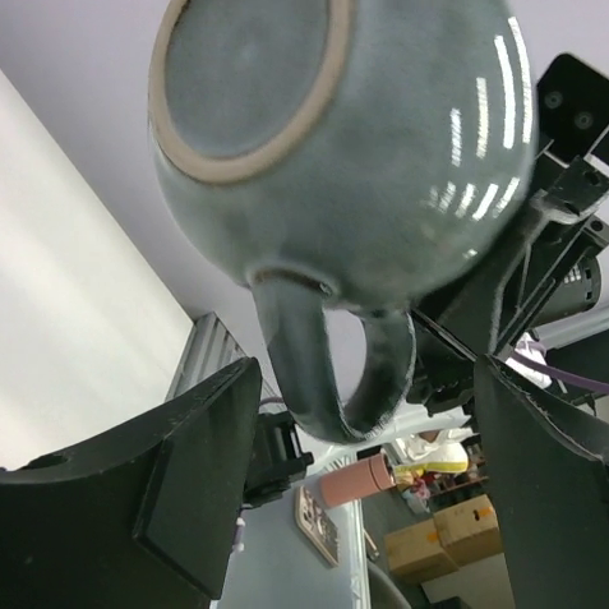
- from the fingertips, is the dark mug under 6 cm away
= nope
